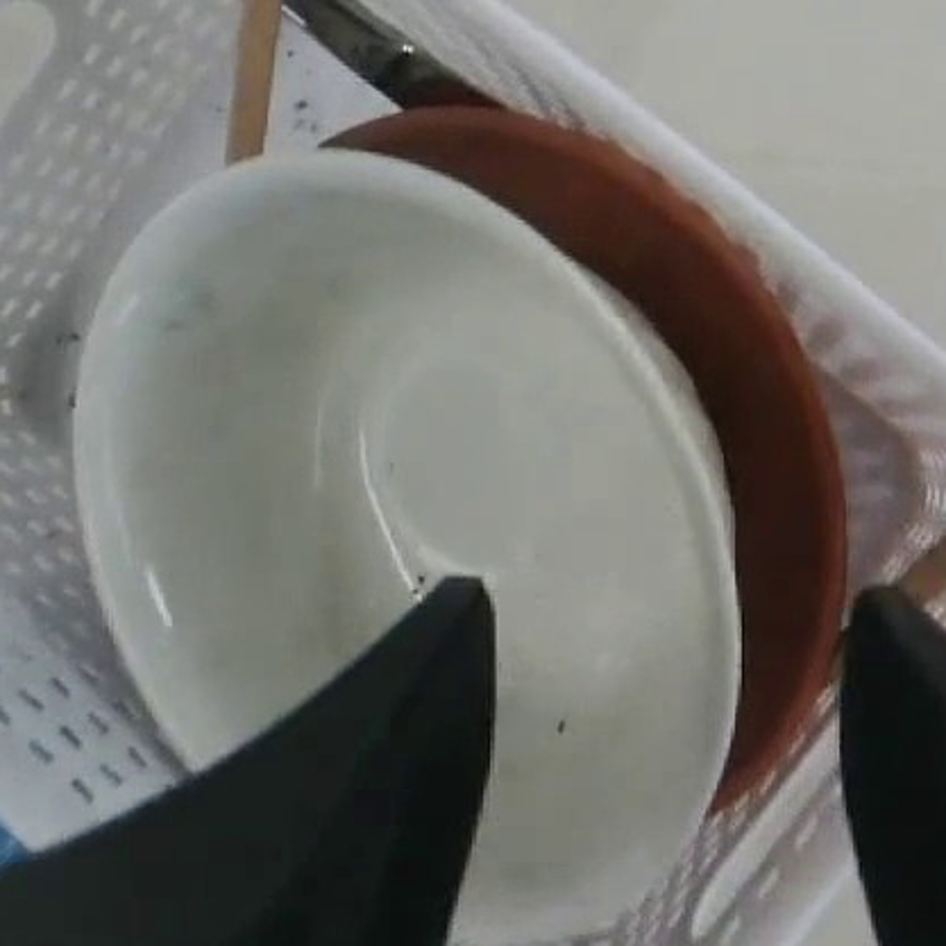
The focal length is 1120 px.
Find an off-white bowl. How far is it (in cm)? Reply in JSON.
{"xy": [375, 473], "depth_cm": 22.6}
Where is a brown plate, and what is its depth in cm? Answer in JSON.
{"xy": [713, 316], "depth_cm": 19.0}
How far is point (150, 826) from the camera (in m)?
0.068
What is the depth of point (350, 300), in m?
0.201
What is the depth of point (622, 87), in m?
0.261
